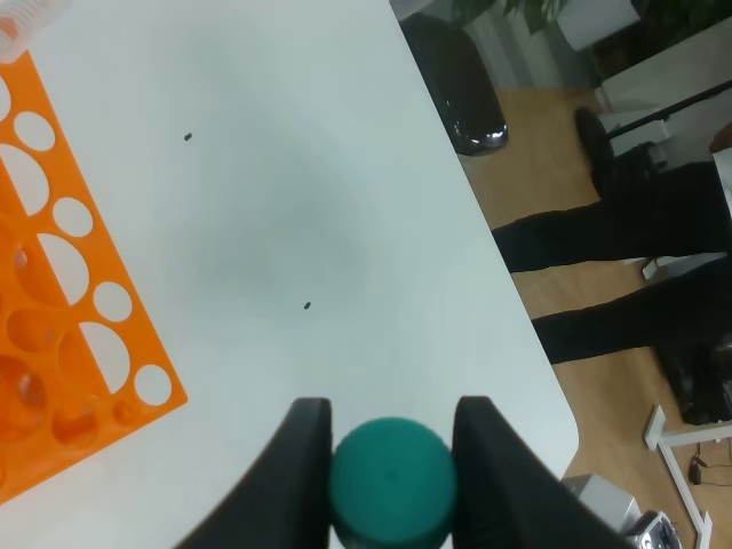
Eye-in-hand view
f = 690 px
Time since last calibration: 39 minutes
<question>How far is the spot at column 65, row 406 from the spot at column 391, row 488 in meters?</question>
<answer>0.170 m</answer>
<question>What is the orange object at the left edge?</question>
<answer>A rack with round holes</answer>
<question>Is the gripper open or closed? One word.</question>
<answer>Open</answer>
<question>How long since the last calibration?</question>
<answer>It has been 39 minutes since the last calibration.</answer>
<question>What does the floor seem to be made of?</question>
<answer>Wood or wood-look laminate</answer>
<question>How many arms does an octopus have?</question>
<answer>An octopus has eight arms.</answer>
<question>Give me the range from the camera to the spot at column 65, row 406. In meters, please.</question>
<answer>0.238 m</answer>
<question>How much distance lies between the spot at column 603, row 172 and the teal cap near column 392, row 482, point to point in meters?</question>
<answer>3.872 m</answer>
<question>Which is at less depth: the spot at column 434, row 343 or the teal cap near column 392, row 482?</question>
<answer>the teal cap near column 392, row 482</answer>
